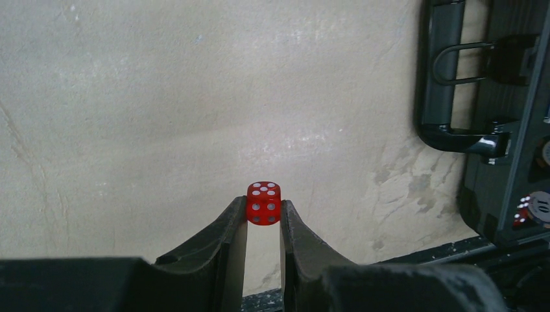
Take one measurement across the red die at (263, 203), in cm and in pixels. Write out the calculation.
Actual span ≈ 1.6 cm
Endpoints: (246, 203), (280, 203)
Span in pixels = 280 - 246 = 34 px
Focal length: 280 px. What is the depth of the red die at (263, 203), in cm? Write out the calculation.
Distance = focal length × actual span / span in pixels = 280 × 1.6 / 34 = 13.2 cm
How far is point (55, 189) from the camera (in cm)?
20.3
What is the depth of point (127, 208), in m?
0.220
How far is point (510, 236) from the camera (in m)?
0.253
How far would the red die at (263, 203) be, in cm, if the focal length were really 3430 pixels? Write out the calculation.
Distance = focal length × actual span / span in pixels = 3430 × 1.6 / 34 = 161.4 cm
